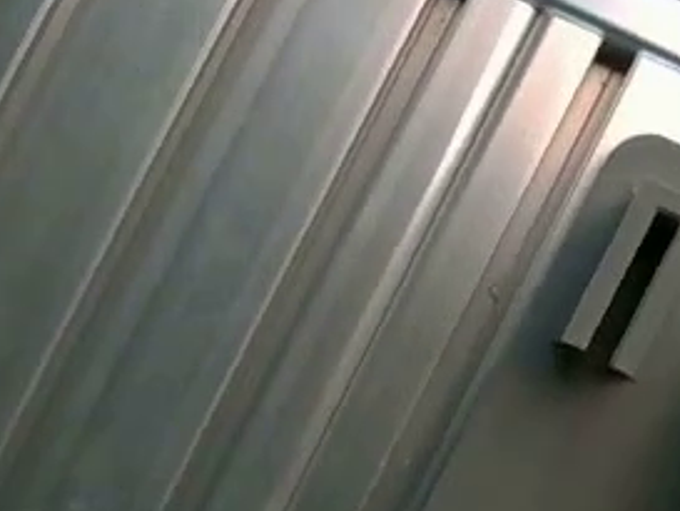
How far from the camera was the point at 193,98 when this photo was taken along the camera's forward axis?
22.9 centimetres

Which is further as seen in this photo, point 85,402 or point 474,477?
point 85,402

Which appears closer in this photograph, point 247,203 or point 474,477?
point 474,477

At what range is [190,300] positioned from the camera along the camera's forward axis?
224mm

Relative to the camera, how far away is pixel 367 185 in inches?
8.65

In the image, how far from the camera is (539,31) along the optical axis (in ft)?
0.709

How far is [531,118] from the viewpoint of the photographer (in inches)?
8.43

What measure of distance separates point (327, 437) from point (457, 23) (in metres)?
0.095

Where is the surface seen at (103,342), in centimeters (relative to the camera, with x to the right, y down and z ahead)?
(-5.2, 2.0, 22.7)

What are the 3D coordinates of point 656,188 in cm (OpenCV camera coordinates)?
(5.9, -1.3, 17.8)

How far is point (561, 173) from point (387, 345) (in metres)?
0.053

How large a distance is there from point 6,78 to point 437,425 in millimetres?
126

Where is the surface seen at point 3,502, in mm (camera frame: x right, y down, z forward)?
(-74, 55, 229)

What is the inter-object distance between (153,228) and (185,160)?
1.7cm

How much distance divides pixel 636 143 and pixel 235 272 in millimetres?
92

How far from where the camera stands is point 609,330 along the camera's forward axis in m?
0.183

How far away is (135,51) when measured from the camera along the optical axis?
23.3 centimetres

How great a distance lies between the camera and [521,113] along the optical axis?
215mm

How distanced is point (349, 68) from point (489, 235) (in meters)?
0.049

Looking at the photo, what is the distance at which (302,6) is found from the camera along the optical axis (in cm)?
22.7

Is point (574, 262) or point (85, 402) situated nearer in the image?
point (574, 262)
